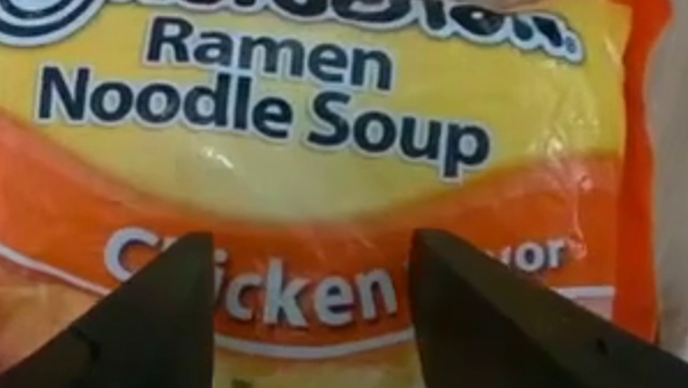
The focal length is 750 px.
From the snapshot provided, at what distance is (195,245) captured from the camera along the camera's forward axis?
0.098 meters

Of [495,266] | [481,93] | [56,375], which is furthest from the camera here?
[481,93]

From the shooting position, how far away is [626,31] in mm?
130

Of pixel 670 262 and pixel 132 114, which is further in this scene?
pixel 670 262

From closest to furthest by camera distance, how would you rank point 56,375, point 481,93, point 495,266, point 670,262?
point 56,375 → point 495,266 → point 481,93 → point 670,262

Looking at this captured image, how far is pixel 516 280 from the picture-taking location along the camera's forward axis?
91 millimetres

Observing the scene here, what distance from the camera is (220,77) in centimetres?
10.9

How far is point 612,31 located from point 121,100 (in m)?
0.081

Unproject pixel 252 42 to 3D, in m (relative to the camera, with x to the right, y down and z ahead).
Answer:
(-0.014, -0.023, 0.112)

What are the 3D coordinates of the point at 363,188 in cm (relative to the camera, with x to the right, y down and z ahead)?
(0.3, -0.1, 11.1)

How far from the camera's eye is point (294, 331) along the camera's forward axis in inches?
4.35

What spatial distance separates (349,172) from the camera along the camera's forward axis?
11.1 cm

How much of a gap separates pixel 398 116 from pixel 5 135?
0.191ft

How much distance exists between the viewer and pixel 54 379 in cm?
6.2

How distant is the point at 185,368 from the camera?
0.080 metres

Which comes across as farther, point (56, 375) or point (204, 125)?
point (204, 125)

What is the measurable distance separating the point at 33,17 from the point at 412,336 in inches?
2.93

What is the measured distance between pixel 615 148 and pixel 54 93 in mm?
87

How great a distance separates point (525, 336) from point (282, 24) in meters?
0.060

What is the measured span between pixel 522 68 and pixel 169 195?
0.189ft

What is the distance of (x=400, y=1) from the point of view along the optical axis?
0.118 metres

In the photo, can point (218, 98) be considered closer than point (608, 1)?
Yes

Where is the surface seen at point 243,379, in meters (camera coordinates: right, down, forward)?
(-0.015, 0.027, 0.110)
